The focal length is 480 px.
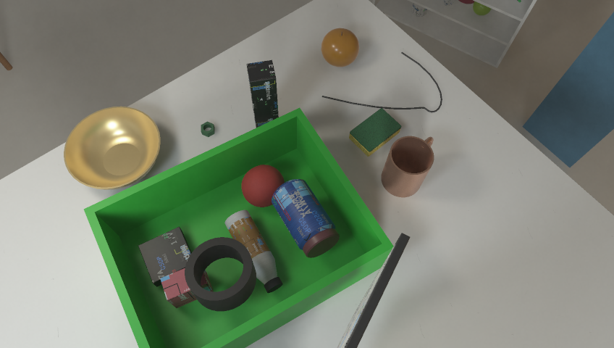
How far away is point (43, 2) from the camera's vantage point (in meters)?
2.356

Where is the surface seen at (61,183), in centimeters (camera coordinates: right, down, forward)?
(-47.2, 1.7, 91.5)

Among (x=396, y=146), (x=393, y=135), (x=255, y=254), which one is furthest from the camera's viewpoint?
(x=393, y=135)

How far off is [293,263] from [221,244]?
16.2cm

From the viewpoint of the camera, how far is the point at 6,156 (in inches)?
77.71

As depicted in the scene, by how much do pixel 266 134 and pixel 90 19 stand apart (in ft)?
6.197

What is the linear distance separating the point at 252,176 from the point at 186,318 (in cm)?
26.6

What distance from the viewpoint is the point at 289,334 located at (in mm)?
800

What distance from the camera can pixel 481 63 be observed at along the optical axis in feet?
7.336

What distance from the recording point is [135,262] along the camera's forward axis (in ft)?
2.776

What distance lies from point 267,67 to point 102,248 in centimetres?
39.5

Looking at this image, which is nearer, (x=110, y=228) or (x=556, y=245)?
(x=110, y=228)

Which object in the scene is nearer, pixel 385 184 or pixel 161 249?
pixel 161 249

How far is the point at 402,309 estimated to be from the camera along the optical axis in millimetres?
822

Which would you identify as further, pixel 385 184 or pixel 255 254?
pixel 385 184

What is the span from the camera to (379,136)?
945 mm

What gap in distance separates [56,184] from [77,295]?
0.227 meters

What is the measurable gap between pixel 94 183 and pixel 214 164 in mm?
240

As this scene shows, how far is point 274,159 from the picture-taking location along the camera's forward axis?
0.943 metres

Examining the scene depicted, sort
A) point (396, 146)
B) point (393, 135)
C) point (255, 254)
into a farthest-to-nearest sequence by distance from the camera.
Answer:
point (393, 135) → point (396, 146) → point (255, 254)

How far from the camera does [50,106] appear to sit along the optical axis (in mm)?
2087

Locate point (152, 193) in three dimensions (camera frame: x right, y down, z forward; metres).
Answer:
(-0.263, 0.034, 0.809)

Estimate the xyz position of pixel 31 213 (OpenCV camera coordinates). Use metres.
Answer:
(-0.514, 0.074, 0.887)
